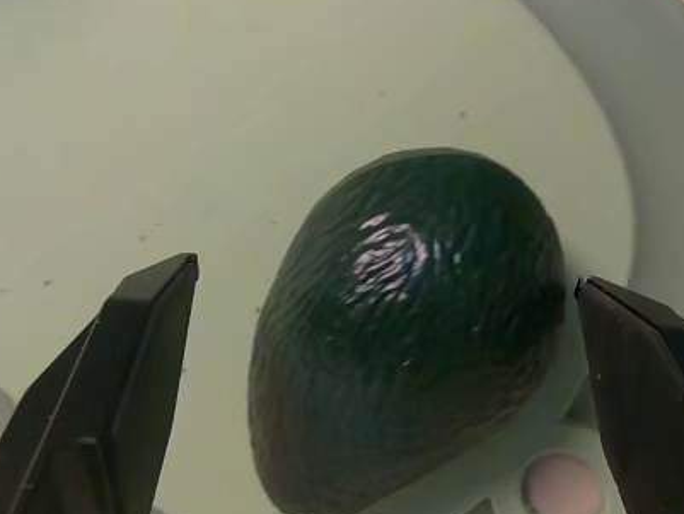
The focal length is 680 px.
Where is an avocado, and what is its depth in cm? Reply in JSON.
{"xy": [405, 328], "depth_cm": 11.7}
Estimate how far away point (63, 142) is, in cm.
21.0
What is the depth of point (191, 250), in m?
0.197
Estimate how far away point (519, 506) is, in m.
0.175
